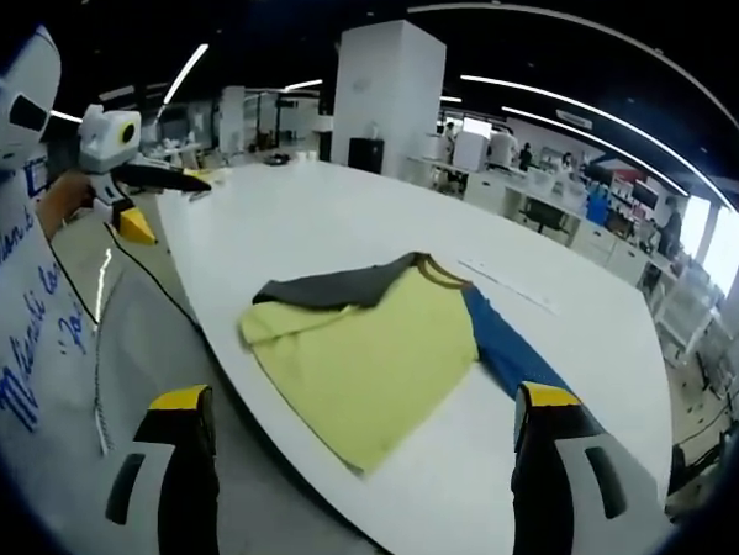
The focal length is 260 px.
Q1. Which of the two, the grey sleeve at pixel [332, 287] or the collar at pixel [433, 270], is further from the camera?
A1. The collar

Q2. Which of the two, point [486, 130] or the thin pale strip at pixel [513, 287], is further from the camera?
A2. Point [486, 130]

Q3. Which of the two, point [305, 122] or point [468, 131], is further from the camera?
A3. Point [305, 122]

